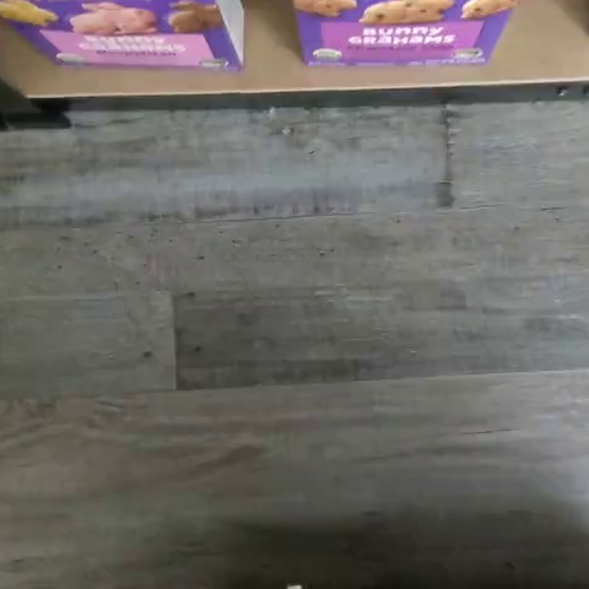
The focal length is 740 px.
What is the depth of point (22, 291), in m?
0.63
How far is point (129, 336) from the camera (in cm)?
62.5
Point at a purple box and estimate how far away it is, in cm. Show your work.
Pixel: (342, 31)
Endpoints: (300, 33), (501, 33)
Size in the image = 501 - 300 = 201 px
True size ≈ 13.5 cm
Distance = focal length · true size / size in the image = 740 · 13.5 / 201 = 49.7 cm
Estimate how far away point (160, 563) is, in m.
0.62
